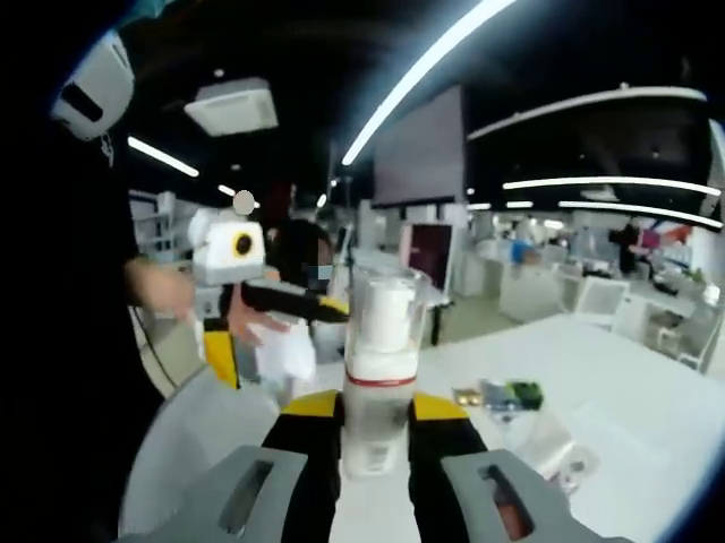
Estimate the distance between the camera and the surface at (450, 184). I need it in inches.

22.0

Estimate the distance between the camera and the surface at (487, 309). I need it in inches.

126.1

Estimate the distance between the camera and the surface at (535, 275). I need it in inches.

92.3

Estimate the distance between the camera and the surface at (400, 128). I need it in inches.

31.2

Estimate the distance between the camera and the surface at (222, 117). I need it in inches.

68.2

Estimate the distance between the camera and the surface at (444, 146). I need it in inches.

22.4

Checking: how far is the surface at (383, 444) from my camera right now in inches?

3.8

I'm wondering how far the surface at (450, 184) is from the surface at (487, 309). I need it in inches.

120.6

